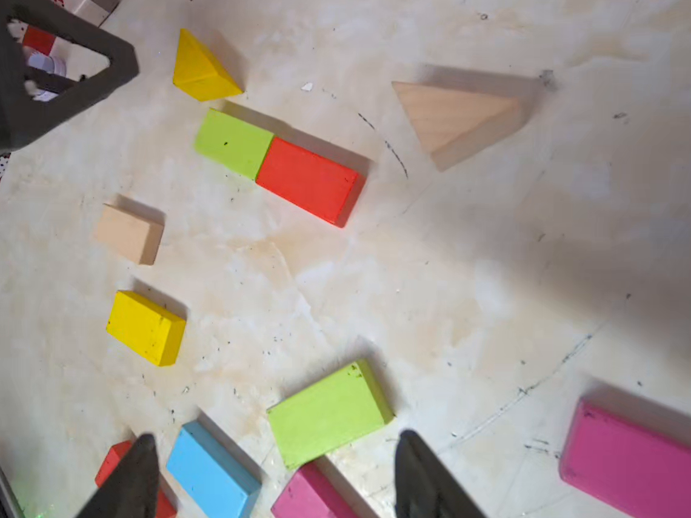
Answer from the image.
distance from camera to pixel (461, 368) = 20.8 centimeters.
